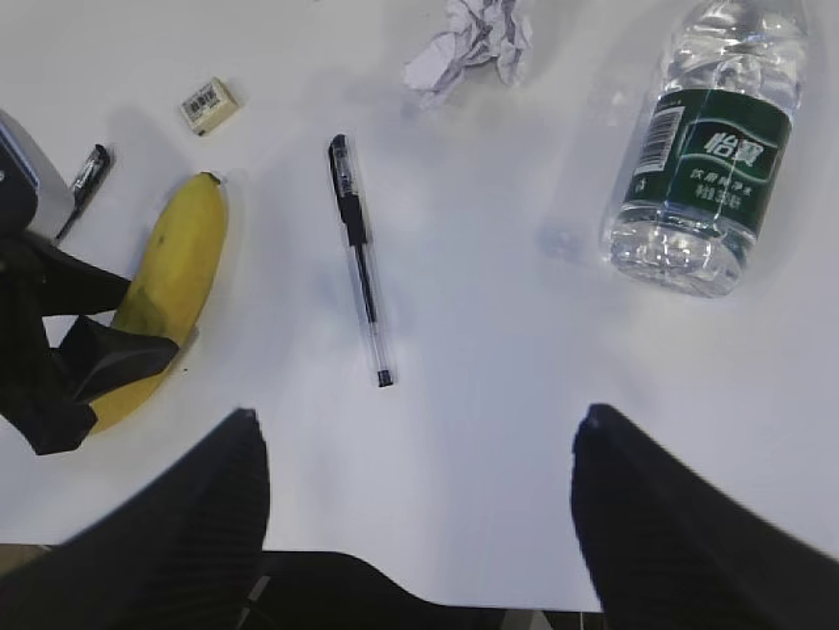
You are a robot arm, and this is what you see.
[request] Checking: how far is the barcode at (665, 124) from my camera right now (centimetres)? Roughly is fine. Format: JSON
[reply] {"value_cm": 30}
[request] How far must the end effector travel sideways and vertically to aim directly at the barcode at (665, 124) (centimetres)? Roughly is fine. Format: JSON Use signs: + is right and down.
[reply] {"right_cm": 12, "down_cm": -2}
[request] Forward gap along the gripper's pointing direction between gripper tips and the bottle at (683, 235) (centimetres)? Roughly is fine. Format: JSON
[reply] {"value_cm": 16}
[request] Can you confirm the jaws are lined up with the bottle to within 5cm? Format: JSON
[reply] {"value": false}
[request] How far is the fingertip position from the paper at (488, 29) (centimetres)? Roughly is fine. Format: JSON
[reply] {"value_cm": 27}
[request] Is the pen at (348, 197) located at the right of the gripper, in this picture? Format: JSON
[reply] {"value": false}
